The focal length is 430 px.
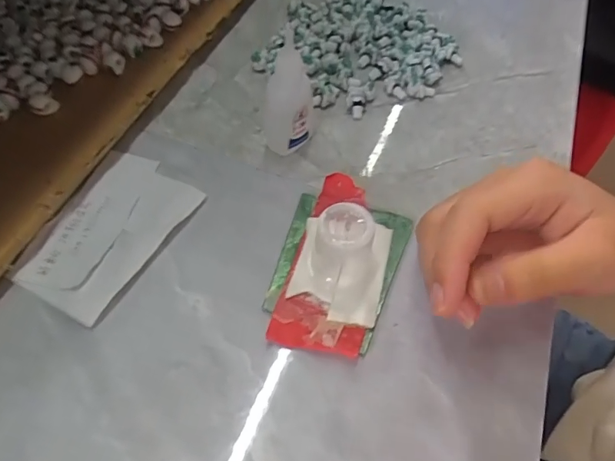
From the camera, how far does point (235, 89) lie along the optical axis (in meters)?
0.317

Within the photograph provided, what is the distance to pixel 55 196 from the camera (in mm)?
240

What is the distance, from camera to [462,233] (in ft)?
0.572

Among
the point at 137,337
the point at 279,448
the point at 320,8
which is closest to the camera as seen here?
the point at 279,448

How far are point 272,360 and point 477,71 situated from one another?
271 millimetres

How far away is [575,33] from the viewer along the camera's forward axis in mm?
369

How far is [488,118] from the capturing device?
0.305 metres

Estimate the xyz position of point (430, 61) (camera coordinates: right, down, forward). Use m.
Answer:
(0.092, -0.127, 0.321)

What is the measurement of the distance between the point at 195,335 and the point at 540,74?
321mm

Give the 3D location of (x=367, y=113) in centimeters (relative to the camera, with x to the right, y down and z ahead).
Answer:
(4.3, -8.4, 30.5)

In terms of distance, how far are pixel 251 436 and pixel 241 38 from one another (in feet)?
0.980

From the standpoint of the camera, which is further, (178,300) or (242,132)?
(242,132)

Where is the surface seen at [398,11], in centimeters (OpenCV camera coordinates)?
(7.7, -18.6, 36.2)

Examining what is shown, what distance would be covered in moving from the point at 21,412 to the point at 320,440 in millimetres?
136

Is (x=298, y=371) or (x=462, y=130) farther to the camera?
(x=462, y=130)

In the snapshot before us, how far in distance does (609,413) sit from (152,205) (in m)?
0.345

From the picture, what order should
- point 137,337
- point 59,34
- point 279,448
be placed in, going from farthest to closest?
point 59,34 > point 137,337 > point 279,448

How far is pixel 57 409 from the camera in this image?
19.5 centimetres

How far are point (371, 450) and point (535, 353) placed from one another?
0.094 metres

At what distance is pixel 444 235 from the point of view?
18.2 centimetres

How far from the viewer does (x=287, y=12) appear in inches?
14.29

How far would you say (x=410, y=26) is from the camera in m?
0.350

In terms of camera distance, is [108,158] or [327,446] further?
[108,158]
